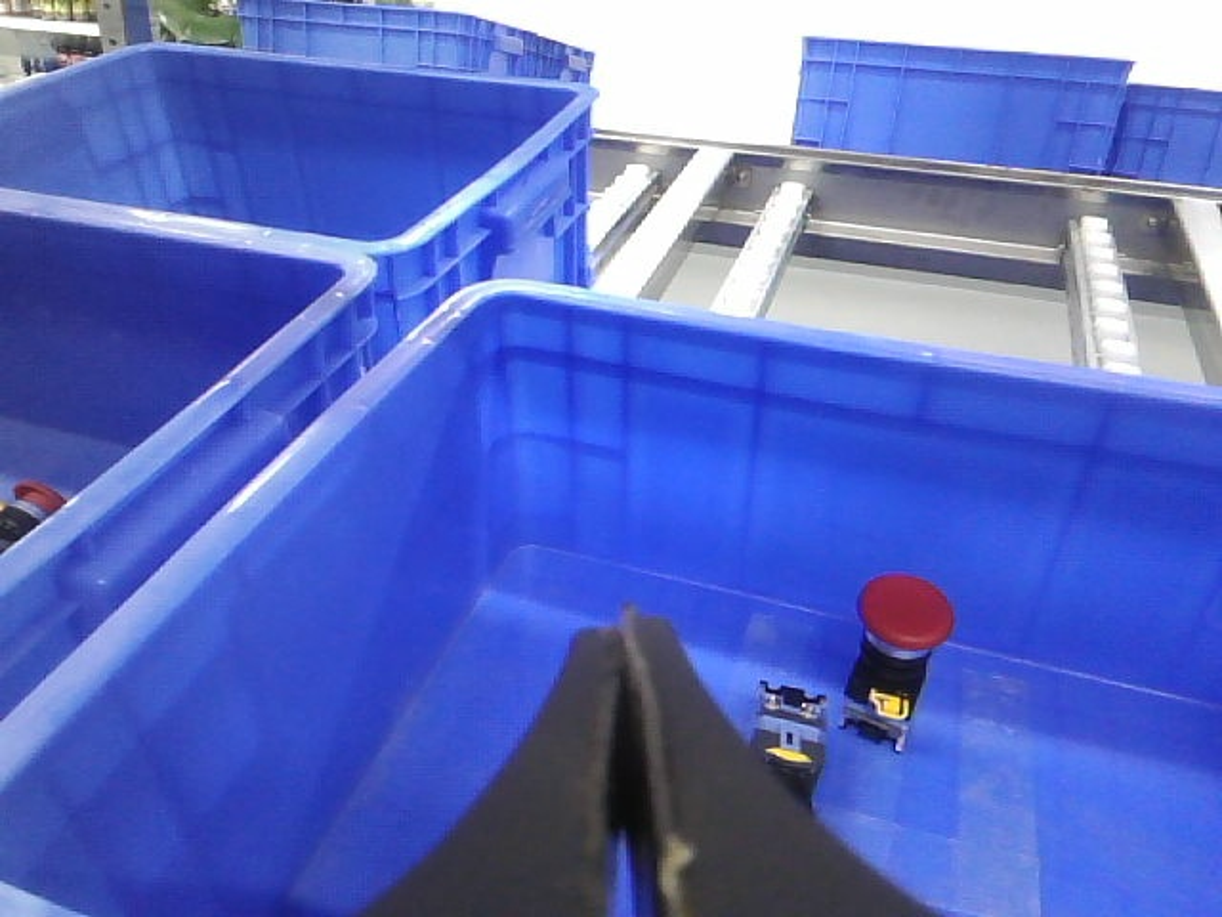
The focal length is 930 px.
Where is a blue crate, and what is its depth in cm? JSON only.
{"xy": [871, 96], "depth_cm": 110.1}
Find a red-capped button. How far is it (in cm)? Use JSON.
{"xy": [905, 610], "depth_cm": 37.6}
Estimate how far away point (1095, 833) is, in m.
0.372
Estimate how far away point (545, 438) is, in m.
0.461
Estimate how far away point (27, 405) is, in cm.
57.9
